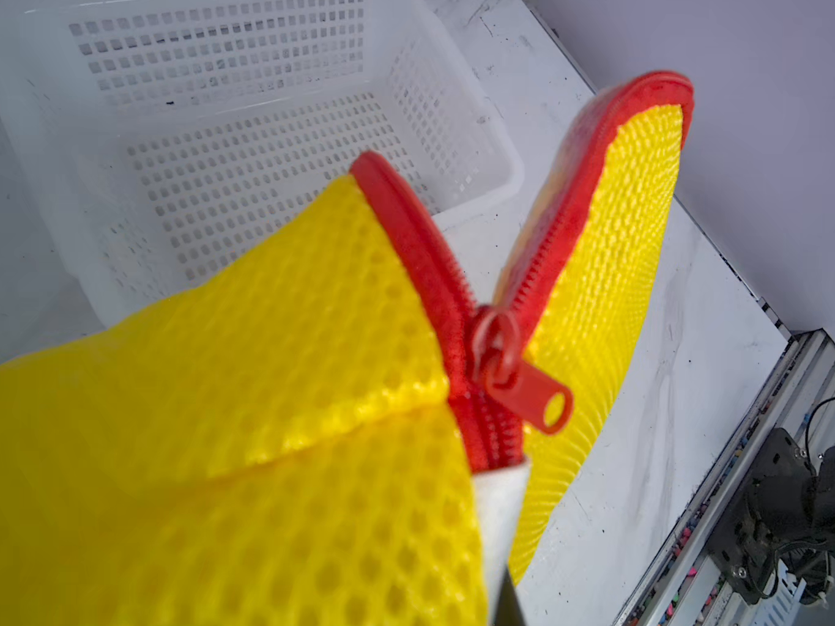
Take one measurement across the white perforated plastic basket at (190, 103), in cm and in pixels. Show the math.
Real span ~ 35.1 cm
Opposite edges: (26, 173), (455, 48)
Apparent span = sqrt((455 - 26)**2 + (173 - 48)**2) = 447 px
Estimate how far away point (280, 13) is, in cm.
39.0
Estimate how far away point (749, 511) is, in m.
0.465
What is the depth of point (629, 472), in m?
0.447
